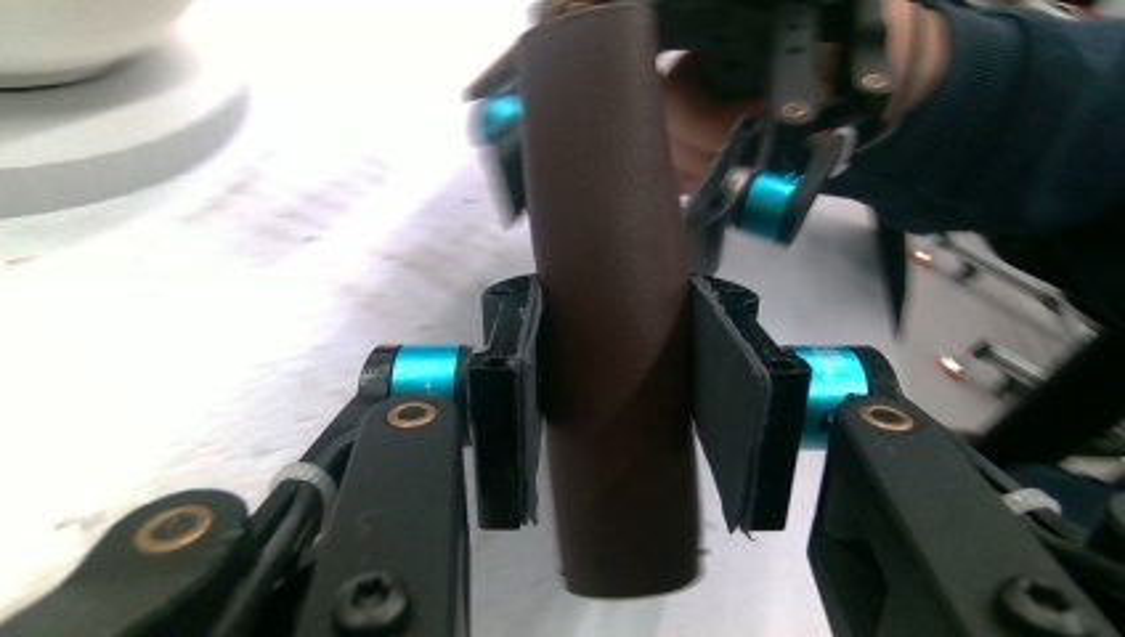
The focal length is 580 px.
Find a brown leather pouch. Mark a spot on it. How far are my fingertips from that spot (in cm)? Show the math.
Where the fingertips would meet: pixel (611, 356), depth ≈ 11.4 cm
Brown leather pouch: pixel (603, 211), depth ≈ 9.5 cm
Forward = object depth − fingertip depth = 9.5 − 11.4 = -1.9 cm
Right of the fingertips ≈ -0.3 cm
Down from the fingertips ≈ -2.5 cm
Total distance = √(forward² + right² + down²) = √((-1.9)² + (-0.3)² + (-2.5)²) = 3.2 cm
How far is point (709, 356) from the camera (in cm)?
8.9
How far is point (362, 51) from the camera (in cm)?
27.4
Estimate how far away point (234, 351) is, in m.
0.151
